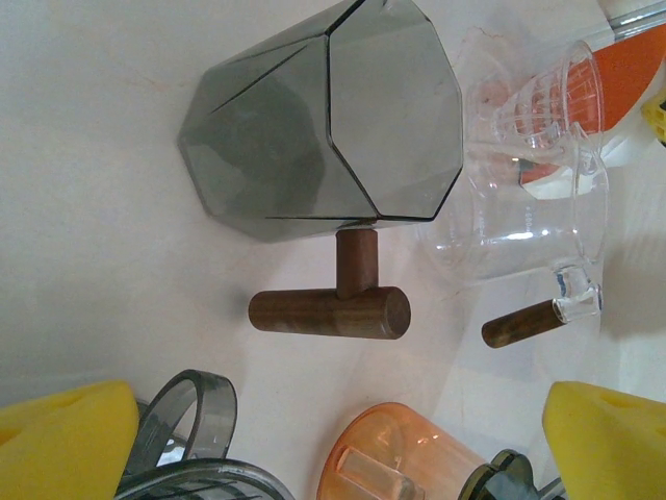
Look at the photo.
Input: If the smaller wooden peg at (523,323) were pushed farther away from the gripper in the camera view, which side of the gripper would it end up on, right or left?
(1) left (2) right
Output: (2)
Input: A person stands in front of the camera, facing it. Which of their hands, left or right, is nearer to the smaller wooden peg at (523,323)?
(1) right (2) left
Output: (2)
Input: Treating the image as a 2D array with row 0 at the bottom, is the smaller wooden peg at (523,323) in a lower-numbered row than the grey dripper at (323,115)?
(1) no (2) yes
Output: (2)
